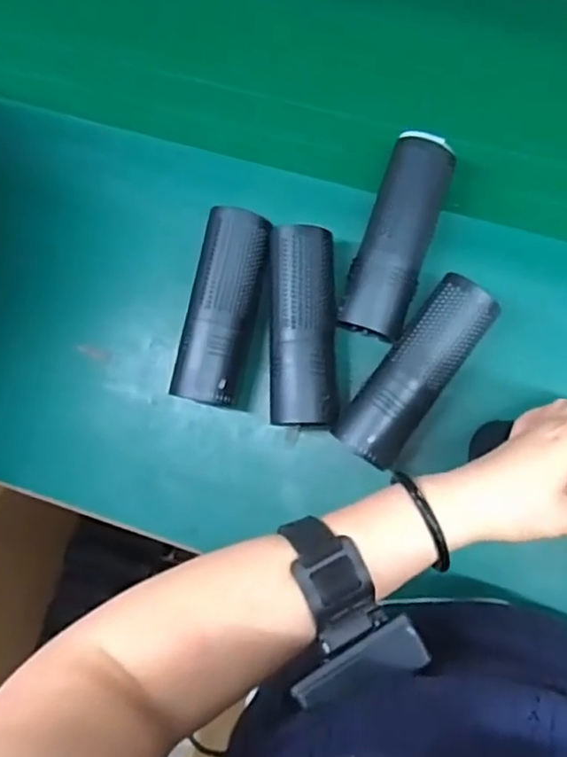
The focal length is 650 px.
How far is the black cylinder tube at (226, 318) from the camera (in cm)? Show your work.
Edge pixels: (247, 210), (202, 404)
Real size ≈ 16.9 cm
Apparent size = √((247 - 202)² + (404 - 210)²) = 199 px
Depth = focal length · real size / apparent size = 650 · 16.9 / 199 = 55.2 cm
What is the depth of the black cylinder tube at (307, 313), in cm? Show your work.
Edge pixels: (301, 223), (304, 426)
Real size ≈ 16.9 cm
Apparent size = √((304 - 301)² + (426 - 223)²) = 203 px
Depth = focal length · real size / apparent size = 650 · 16.9 / 203 = 54.1 cm
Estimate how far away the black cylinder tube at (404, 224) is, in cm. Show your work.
Edge pixels: (434, 135), (364, 332)
Real size ≈ 17.3 cm
Apparent size = √((434 - 364)² + (332 - 135)²) = 209 px
Depth = focal length · real size / apparent size = 650 · 17.3 / 209 = 53.8 cm
